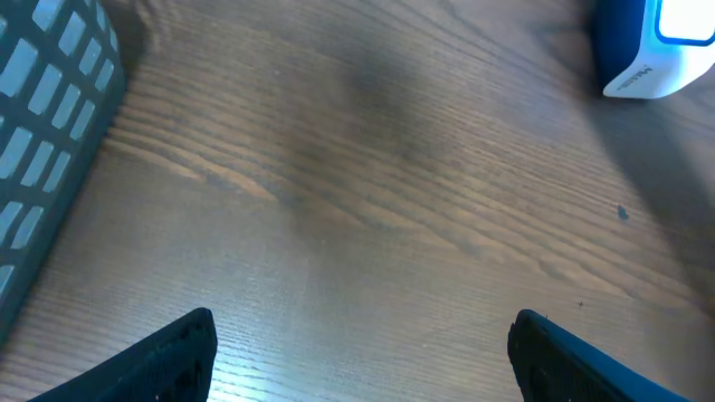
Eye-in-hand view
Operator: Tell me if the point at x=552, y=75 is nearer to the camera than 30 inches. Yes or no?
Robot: Yes.
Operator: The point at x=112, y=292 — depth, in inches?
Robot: Approx. 10.4 inches.
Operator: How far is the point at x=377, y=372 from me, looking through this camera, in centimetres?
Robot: Approx. 28.8 centimetres.
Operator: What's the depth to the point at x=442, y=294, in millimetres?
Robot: Approx. 310 millimetres.
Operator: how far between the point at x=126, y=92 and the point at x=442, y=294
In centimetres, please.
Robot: Approx. 30.9 centimetres.
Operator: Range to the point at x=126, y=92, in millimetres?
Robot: Approx. 291 millimetres.
